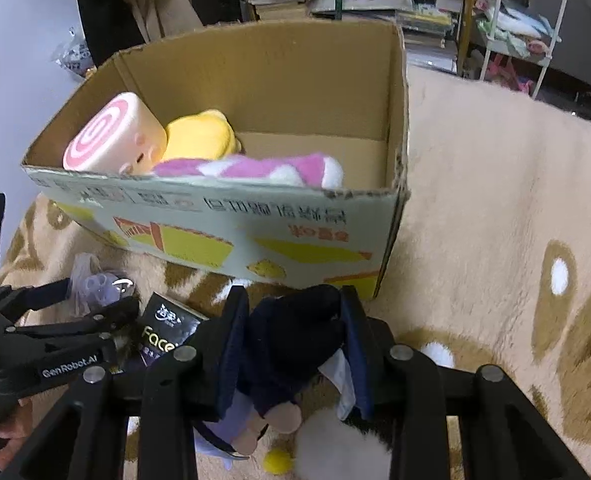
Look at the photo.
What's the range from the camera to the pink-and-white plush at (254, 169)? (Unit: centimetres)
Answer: 12.8
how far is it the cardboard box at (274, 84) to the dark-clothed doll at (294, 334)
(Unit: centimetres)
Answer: 19.6
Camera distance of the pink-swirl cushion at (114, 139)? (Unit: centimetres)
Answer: 17.7
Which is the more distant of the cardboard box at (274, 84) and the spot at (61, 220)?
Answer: spot at (61, 220)
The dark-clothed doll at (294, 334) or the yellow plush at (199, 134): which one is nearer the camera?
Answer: dark-clothed doll
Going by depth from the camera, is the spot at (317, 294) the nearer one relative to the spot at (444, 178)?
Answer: yep
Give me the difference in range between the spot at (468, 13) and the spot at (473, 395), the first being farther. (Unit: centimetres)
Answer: 54.1
